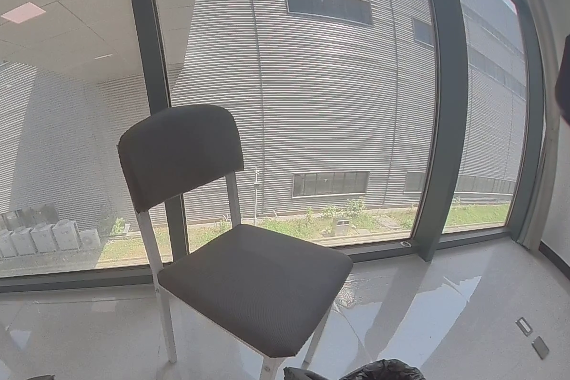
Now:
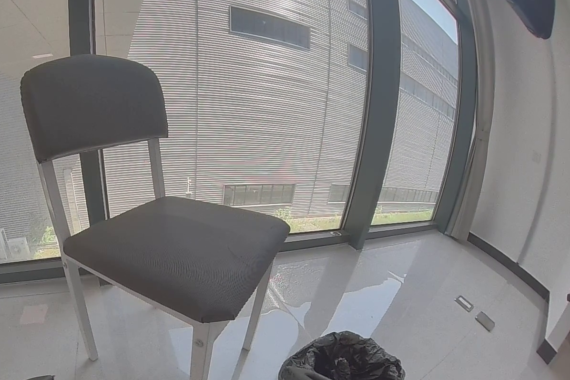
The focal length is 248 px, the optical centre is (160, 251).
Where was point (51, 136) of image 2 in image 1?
[145, 189]
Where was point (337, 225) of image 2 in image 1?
[409, 230]
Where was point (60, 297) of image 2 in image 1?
[144, 302]
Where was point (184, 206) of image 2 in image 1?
[258, 239]
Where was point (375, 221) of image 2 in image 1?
[448, 227]
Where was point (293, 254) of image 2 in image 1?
[361, 266]
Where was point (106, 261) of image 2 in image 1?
[195, 298]
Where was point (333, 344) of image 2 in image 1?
[381, 370]
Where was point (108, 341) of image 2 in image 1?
[185, 346]
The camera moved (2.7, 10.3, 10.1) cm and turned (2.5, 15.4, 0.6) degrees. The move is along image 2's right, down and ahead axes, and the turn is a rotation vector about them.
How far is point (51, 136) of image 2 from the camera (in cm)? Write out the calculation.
Same point in image 1: (145, 189)
Lens distortion: too large to triangulate
Depth by eye: about 40.1 cm
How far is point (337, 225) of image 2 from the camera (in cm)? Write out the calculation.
Same point in image 1: (409, 230)
Lens distortion: too large to triangulate
Depth by eye: about 135.0 cm
